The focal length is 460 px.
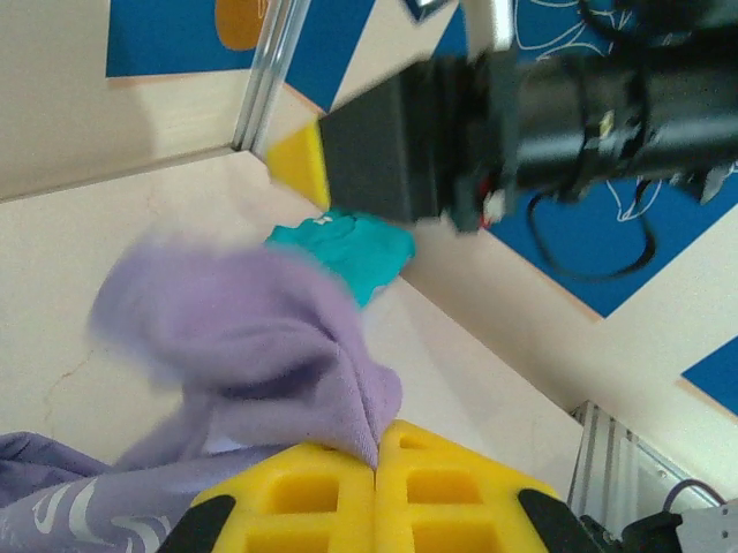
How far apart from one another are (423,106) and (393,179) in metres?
0.029

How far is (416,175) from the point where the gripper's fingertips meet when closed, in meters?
0.112

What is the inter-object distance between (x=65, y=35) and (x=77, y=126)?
10.9 cm

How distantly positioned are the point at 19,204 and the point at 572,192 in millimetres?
575

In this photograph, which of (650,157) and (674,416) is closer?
(650,157)

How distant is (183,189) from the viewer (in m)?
0.647

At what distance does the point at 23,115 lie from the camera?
479 mm

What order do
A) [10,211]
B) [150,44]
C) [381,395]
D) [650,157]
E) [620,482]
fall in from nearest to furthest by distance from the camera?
[381,395], [650,157], [10,211], [150,44], [620,482]

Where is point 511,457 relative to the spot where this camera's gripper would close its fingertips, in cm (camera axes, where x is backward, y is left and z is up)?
(-46.2, -17.3, -18.9)

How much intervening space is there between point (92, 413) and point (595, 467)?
0.603m

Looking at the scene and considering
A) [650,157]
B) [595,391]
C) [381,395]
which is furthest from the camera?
[595,391]

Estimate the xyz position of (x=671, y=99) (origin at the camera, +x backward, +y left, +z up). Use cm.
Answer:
(-17.1, -11.5, 6.7)

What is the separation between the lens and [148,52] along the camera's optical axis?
1.814 ft

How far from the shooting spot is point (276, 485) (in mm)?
68

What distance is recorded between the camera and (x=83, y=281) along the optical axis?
47.2 centimetres

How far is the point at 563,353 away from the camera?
0.695 m

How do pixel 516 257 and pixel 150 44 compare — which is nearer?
pixel 150 44

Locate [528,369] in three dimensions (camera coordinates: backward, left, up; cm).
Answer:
(-73.4, -25.8, -15.2)

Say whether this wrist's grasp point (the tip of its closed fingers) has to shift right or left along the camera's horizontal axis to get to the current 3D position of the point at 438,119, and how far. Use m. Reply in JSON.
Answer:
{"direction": "right", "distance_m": 0.024}

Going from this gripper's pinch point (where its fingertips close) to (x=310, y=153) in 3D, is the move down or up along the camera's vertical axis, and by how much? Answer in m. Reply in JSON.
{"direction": "up", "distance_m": 0.082}

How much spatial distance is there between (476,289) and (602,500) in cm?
32.9

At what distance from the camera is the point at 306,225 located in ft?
2.081

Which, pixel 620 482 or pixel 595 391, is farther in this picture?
pixel 595 391

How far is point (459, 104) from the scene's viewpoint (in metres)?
0.168

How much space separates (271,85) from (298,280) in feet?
2.369

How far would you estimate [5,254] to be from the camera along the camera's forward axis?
0.455 meters

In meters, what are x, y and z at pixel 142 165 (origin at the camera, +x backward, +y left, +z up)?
(-0.662, 0.334, 0.163)
